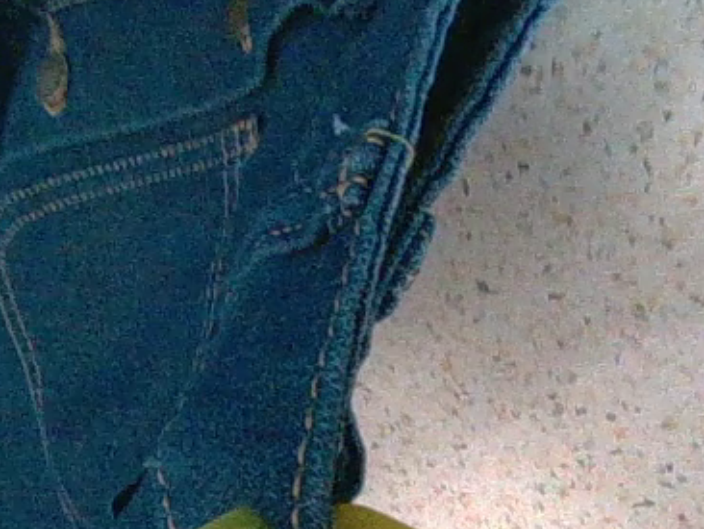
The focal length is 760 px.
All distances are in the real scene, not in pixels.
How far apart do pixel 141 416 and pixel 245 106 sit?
0.114 meters

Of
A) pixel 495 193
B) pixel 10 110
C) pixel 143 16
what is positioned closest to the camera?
pixel 495 193

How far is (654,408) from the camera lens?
188 millimetres

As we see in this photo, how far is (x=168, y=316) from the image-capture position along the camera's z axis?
0.249 m

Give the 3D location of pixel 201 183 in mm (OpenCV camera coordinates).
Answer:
(-48, -25, 235)

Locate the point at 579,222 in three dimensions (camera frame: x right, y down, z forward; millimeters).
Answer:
(57, -11, 194)

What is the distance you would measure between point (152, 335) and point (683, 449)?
164mm

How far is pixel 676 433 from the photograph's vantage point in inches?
7.29

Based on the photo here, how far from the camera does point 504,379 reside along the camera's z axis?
0.212 metres

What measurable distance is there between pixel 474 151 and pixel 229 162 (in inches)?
2.89

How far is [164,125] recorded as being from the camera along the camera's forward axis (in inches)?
9.43

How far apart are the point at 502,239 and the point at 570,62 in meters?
0.048

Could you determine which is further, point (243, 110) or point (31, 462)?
point (31, 462)

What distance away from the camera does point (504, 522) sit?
21.7 centimetres

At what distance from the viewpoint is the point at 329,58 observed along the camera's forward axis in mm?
205

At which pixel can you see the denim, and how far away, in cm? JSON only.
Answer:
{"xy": [183, 151], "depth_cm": 23.7}

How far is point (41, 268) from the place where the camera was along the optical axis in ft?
0.896

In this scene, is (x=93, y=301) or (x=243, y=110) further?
(x=93, y=301)
